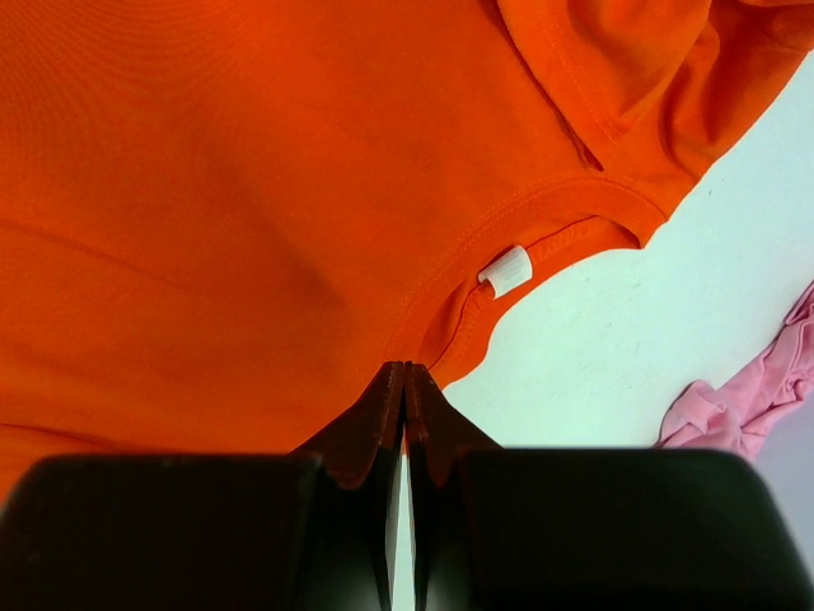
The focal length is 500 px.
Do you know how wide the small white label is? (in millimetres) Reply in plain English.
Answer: 17 millimeters
